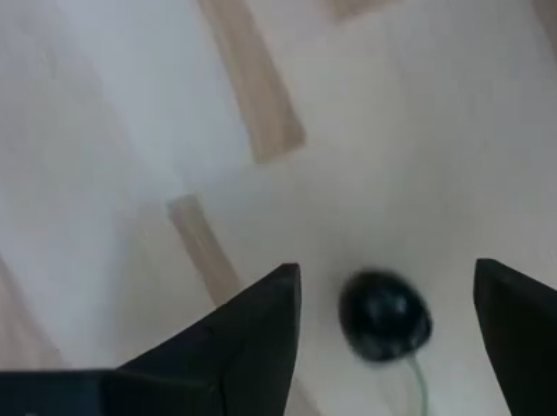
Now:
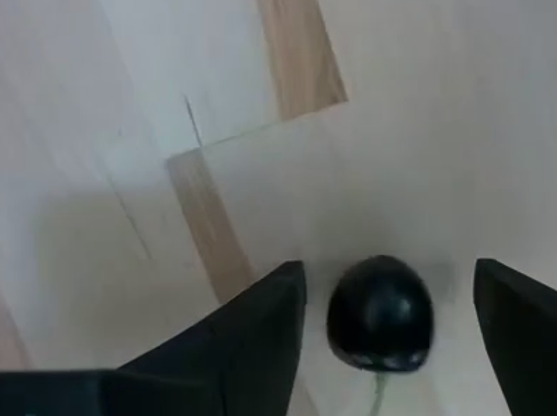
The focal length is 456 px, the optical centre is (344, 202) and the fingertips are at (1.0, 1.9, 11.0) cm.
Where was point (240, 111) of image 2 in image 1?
[222, 160]
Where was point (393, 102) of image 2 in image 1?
[349, 139]
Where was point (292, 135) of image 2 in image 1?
[267, 173]
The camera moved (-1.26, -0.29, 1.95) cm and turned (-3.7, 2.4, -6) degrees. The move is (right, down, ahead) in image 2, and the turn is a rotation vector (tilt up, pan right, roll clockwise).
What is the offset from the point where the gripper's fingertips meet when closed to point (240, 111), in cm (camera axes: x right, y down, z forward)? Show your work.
In image 1: (222, 160)
Lens distortion: small
Without the rotation = (222, 160) rotated by (3.7, -2.4, 6) degrees = (207, 116)
Disparity in x = 207 - 240 = -33 px
Pixels from centre = 207 - 344 = -137 px
Depth = (focal length * move right - pixels from centre * move ahead) / disparity = (456 * (-1.26) - (-137) * 1.95) / (-33) = (-574.56 - (-267.15)) / (-33) = -307.41 / (-33) = 9.3 cm
Right of the camera = (x - centre x) * depth / focal length = (240 - 344) * 9.3 / 456 = -2.1 cm
Down from the camera = (y - centre y) * depth / focal length = (111 - 202) * 9.3 / 456 = -1.9 cm
From the fingertips = (right, down, depth) - fingertips = (-2.1, -1.9, 9.3) - (1.0, 1.9, 11.0) = (-3.1, -3.8, -1.7) cm
Would closing now pinch that exact spot? no
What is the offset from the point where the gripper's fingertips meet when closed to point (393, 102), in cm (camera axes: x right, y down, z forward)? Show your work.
In image 1: (349, 139)
Lens distortion: small
Without the rotation = (349, 139) rotated by (3.7, -2.4, 6) degrees = (338, 109)
Disparity in x = 338 - 393 = -55 px
Pixels from centre = 338 - 344 = -6 px
Depth = (focal length * move right - pixels from centre * move ahead) / disparity = (456 * (-1.26) - (-6) * 1.95) / (-55) = (-574.56 - (-11.7)) / (-55) = -562.86 / (-55) = 10.2 cm
Right of the camera = (x - centre x) * depth / focal length = (393 - 344) * 10.2 / 456 = 1.1 cm
Down from the camera = (y - centre y) * depth / focal length = (102 - 202) * 10.2 / 456 = -2.2 cm
From the fingertips = (right, down, depth) - fingertips = (1.1, -2.2, 10.2) - (1.0, 1.9, 11.0) = (0.1, -4.1, -0.8) cm
Would closing now pinch that exact spot? no
